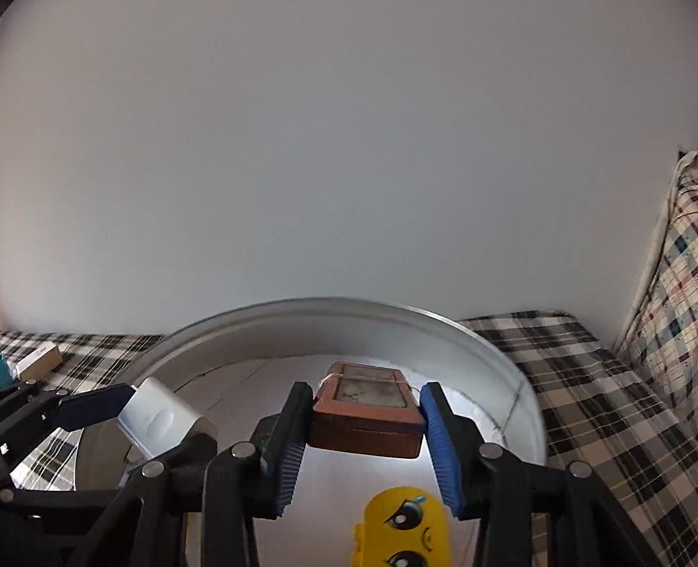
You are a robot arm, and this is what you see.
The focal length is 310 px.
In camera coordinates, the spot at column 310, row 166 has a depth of 31 centimeters.
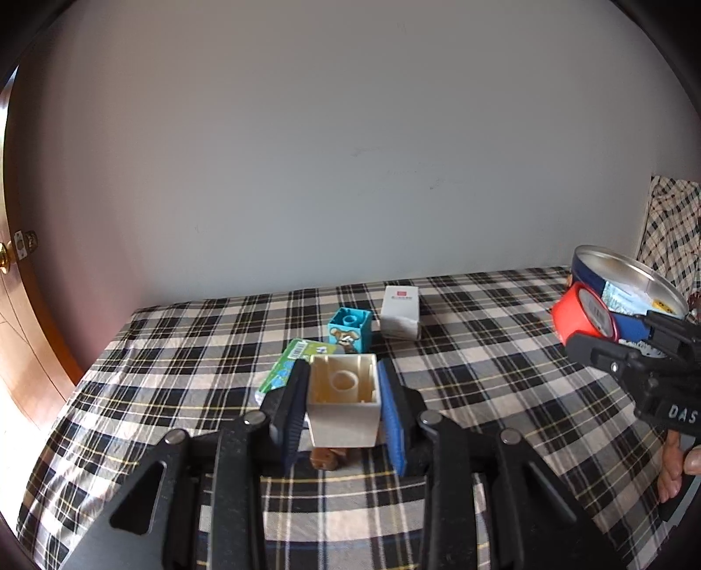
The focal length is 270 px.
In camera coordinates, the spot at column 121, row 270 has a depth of 37 centimeters.
